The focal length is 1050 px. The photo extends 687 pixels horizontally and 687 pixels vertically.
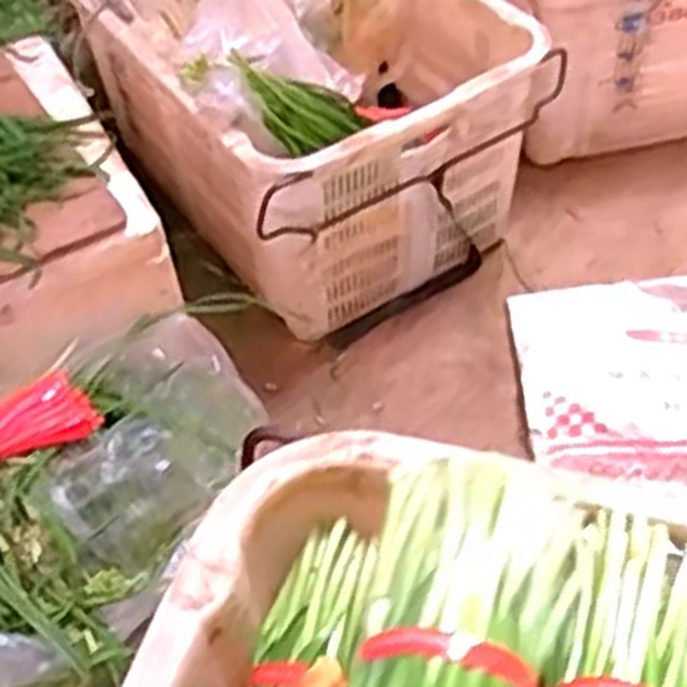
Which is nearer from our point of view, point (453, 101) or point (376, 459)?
point (376, 459)

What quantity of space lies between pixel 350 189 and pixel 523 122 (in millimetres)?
299

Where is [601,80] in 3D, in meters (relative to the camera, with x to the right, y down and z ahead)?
(0.437, -0.444, 1.776)

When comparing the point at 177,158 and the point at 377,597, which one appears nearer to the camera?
the point at 377,597

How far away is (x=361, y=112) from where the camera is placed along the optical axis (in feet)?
5.450

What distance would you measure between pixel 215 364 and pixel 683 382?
679 millimetres

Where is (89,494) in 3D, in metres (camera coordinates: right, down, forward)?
(-0.276, 0.165, 1.153)

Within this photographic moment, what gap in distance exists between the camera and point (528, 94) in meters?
1.517

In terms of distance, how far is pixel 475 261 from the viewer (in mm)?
1746

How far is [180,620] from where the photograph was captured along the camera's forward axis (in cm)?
52.7

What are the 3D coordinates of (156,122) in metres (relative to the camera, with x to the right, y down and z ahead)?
(-0.295, -0.349, 1.657)

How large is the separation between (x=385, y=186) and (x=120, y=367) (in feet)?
1.463

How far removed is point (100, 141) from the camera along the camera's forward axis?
1350 millimetres

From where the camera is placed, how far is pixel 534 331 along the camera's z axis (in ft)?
5.308

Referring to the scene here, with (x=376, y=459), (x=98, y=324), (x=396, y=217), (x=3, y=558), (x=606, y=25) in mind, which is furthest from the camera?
(x=606, y=25)

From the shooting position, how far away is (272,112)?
1.459 m

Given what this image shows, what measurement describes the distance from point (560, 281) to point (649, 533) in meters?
1.236

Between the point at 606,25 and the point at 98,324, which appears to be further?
the point at 606,25

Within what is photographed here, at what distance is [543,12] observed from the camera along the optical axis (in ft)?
5.349

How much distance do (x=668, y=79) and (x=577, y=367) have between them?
1.934 feet

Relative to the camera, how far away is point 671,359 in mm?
1568

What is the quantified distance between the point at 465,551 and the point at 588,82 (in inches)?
56.62

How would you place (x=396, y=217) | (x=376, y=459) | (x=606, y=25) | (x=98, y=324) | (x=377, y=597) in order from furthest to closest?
1. (x=606, y=25)
2. (x=396, y=217)
3. (x=98, y=324)
4. (x=376, y=459)
5. (x=377, y=597)
